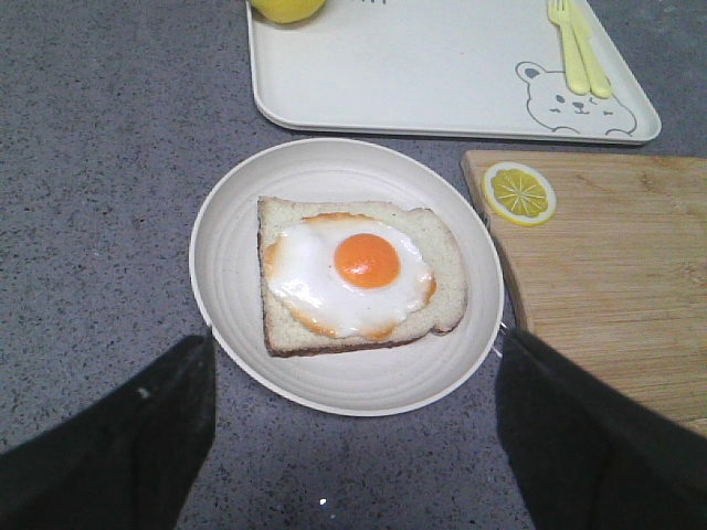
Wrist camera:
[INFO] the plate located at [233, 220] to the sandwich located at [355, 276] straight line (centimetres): 9.0
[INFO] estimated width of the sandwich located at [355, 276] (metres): 0.135
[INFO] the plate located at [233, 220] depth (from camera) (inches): 13.9
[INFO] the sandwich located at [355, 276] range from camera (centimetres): 32.9
